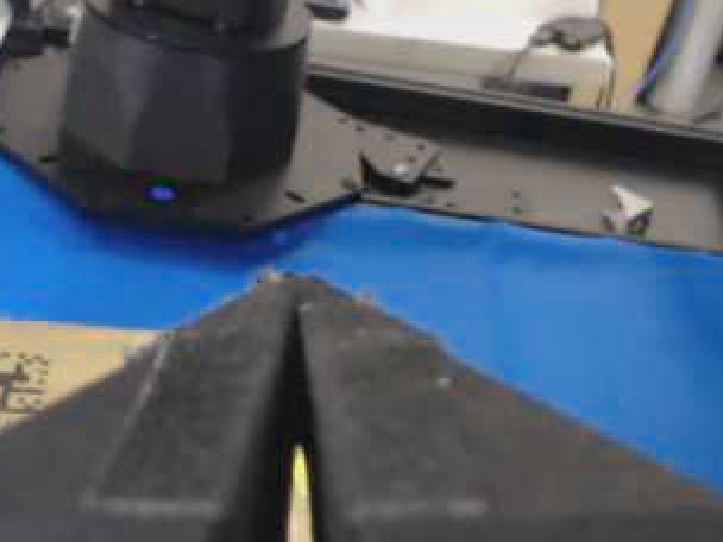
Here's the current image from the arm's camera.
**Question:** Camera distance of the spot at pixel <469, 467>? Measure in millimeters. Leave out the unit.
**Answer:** 84

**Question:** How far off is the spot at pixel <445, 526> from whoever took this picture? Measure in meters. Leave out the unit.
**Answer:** 0.074

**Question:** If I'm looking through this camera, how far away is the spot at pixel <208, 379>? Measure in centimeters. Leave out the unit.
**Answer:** 10.7

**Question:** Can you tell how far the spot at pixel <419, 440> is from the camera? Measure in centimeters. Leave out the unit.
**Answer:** 8.9

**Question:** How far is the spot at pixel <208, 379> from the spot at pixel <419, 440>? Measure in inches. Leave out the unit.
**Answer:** 0.9

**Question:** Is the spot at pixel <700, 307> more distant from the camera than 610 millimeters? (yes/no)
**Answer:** yes

